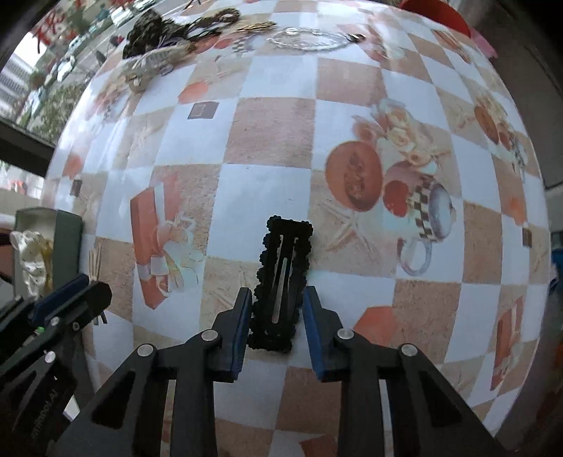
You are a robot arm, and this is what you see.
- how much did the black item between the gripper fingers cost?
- i can't tell its price from the photo.
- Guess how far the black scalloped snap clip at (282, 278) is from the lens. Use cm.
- Estimated at 12.5cm.
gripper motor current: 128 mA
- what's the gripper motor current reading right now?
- 128 mA
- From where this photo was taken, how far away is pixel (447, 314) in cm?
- The camera is 11.8cm from pixel (447, 314).
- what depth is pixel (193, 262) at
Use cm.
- Maybe 14.2cm.
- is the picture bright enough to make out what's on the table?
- yes, it's lit well enough to see the things on the table clearly.
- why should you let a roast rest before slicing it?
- resting lets the juices settle back into the meat, so less runs out when you cut it.
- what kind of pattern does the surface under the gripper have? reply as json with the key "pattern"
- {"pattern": "checkered"}
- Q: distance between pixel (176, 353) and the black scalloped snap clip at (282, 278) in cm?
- That's roughly 7.3cm.
